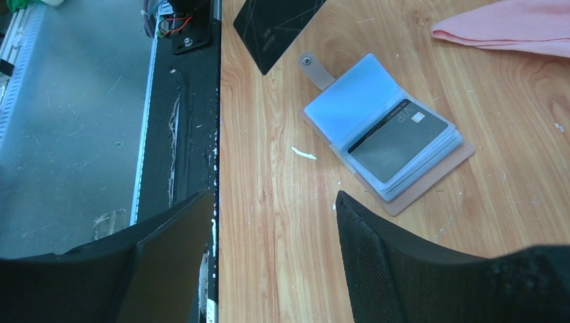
Operator: How far does the hand need to go straight ahead to be even with the black credit card marked VIP at (402, 104)?
Robot: 15.9 centimeters
Operator: How far does the hand need to go straight ahead to be even with the thin black plastic VIP card at (406, 130)?
Robot: 12.7 centimeters
Operator: Need the left-right offset of the black credit card marked VIP at (402, 104) wrt the fingertips.
Robot: Right: 13.2 centimeters
Operator: left or right to line up w/ the thin black plastic VIP card at (406, 130)?
Robot: Right
